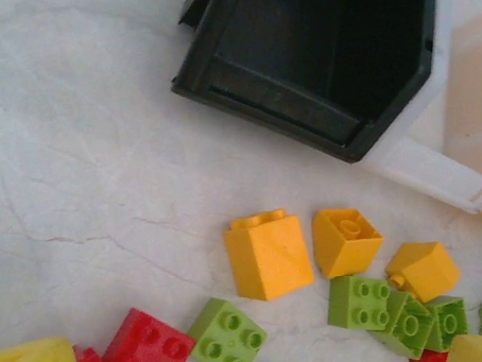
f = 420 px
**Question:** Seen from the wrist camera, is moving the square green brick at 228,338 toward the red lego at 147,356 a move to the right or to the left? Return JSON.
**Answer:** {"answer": "left"}

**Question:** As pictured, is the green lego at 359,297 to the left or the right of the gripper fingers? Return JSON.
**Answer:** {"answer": "right"}

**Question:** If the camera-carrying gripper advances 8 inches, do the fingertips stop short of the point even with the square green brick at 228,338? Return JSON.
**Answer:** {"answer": false}

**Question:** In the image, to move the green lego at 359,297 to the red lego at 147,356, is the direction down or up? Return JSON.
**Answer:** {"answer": "down"}

